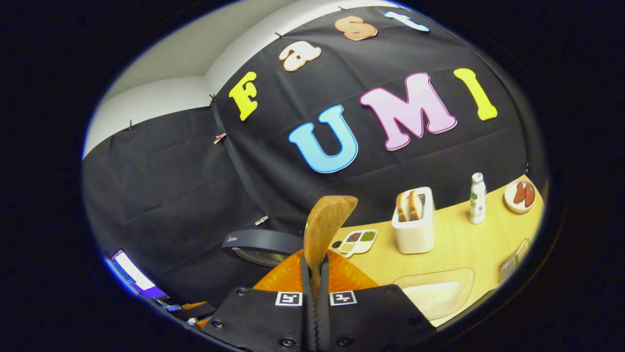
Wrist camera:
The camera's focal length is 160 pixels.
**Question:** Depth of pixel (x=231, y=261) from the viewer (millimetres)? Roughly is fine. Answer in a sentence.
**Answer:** The camera is 887 millimetres from pixel (x=231, y=261).

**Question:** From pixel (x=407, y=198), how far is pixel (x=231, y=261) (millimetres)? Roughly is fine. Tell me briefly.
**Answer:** Around 1186 millimetres, point to point.

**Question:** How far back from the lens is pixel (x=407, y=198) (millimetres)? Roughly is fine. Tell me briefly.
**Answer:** About 456 millimetres from the camera.

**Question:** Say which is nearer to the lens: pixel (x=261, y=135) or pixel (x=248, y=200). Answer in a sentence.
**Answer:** It's pixel (x=261, y=135).

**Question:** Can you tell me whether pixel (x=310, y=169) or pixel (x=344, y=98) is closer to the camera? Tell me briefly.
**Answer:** Pixel (x=344, y=98), it seems.

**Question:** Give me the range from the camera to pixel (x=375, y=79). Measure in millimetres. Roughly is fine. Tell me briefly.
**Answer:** Roughly 523 millimetres from the viewpoint.

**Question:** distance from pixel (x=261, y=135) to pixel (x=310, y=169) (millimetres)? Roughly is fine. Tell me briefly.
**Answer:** Approximately 362 millimetres.

